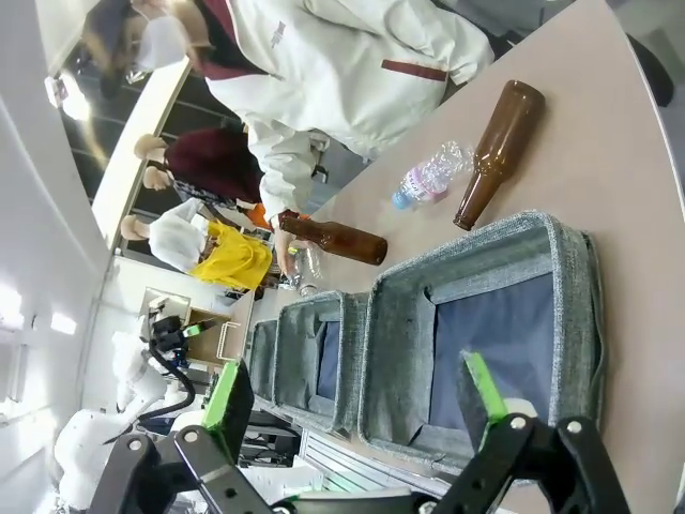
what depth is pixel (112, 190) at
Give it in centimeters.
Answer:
501.1 cm.
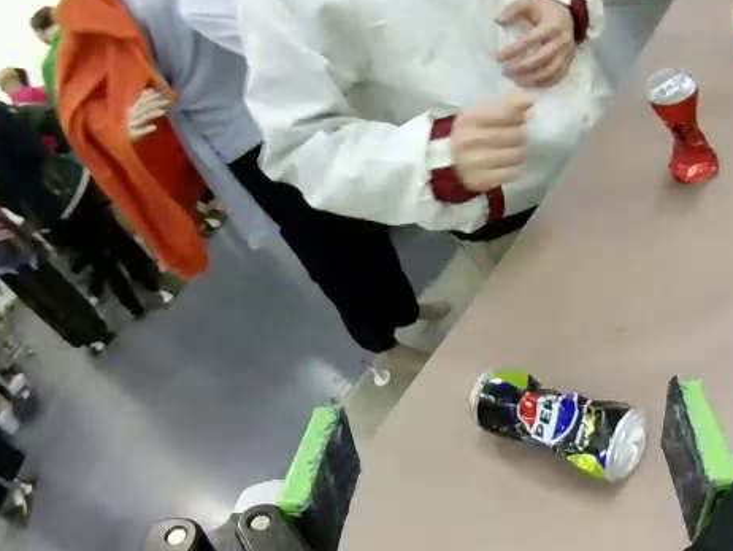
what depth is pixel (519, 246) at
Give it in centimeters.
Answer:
60.2 cm.
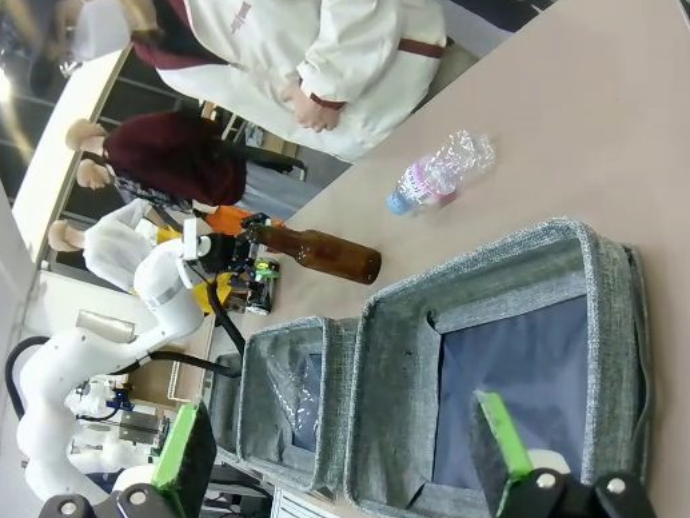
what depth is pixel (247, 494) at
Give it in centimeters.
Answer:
230.4 cm.
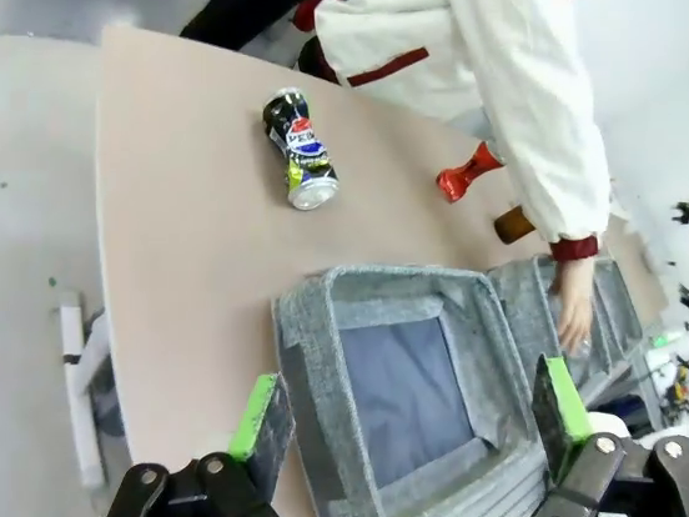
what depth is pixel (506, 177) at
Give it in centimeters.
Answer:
95.7 cm.
